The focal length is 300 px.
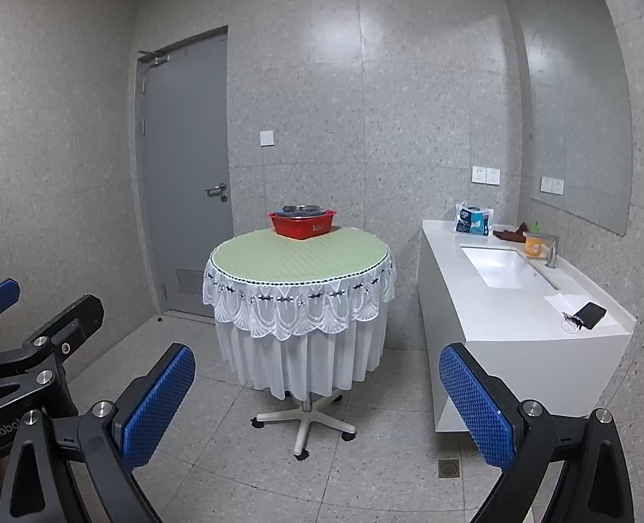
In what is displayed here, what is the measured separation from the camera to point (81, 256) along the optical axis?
1496 millimetres

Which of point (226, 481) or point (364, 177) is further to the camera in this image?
point (364, 177)

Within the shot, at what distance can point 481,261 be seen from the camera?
113.4 cm

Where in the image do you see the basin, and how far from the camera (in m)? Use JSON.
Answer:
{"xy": [302, 224], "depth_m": 1.018}

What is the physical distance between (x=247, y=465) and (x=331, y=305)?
0.872m

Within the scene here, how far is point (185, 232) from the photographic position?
1.983 meters

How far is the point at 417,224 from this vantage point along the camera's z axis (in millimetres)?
1584

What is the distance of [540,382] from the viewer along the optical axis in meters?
0.556

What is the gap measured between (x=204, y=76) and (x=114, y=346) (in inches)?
80.90

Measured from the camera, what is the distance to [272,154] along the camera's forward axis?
162.2 centimetres

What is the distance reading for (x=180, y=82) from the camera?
162.7 centimetres

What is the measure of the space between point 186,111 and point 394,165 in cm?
141.6

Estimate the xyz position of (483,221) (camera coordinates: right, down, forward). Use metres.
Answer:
(0.833, -0.207, 1.356)

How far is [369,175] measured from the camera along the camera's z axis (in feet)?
5.101

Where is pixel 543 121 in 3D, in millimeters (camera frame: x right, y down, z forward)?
(1100, -696, 1038)

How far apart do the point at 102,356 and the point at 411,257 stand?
2228 mm

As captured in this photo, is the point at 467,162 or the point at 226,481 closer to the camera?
the point at 226,481
